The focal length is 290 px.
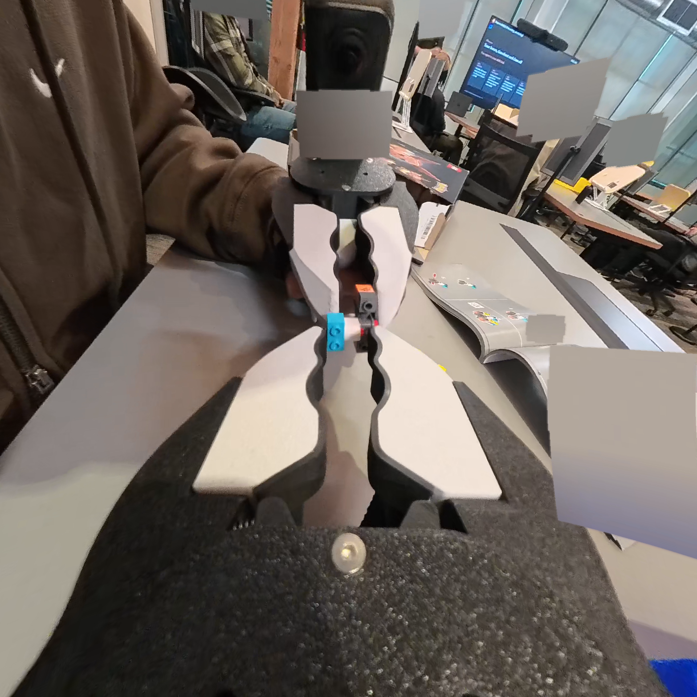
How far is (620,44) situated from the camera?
16.077 feet

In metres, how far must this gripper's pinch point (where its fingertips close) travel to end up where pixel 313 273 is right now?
0.037

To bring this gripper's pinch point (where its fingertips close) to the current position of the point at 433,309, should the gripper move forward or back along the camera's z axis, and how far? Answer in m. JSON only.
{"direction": "forward", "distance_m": 0.207}

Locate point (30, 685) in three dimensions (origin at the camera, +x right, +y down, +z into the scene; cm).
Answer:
(-4.2, 4.5, 3.9)

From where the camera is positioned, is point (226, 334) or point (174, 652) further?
point (226, 334)

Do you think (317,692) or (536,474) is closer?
(317,692)

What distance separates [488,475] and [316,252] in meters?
0.135

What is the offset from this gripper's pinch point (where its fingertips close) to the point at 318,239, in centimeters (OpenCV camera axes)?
(-1.7, -5.4, 2.3)

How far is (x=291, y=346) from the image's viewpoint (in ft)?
0.363

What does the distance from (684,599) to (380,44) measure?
38.7 centimetres

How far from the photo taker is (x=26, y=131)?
140mm

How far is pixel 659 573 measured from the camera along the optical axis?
202 mm

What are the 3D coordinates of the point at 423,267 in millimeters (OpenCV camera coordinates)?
(105, -115, 414)

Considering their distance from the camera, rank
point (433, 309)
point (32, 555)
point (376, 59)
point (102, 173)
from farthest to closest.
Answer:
point (433, 309) → point (102, 173) → point (376, 59) → point (32, 555)

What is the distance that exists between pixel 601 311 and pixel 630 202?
4.826 metres

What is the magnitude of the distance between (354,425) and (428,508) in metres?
0.155

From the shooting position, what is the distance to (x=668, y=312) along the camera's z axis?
123.85 inches

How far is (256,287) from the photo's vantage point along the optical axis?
0.940 feet

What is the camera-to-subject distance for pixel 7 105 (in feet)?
0.430

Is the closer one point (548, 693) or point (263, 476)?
point (548, 693)

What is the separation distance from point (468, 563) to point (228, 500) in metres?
0.047

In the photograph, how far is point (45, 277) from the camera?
15.9cm

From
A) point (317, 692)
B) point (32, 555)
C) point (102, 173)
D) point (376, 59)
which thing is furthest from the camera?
point (102, 173)

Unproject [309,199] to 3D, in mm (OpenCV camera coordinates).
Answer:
(-25, -96, 188)

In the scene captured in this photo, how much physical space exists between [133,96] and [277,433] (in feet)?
1.127

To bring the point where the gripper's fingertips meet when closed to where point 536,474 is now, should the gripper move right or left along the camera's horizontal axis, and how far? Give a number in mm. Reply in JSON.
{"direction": "right", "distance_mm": 44}

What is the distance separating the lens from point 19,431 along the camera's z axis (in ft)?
0.532
